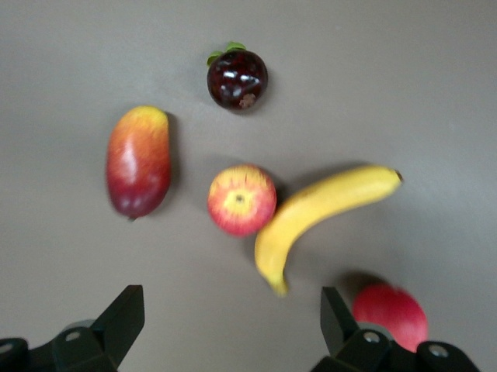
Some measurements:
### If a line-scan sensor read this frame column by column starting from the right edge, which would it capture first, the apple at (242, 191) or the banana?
the banana

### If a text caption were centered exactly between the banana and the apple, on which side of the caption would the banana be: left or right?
right

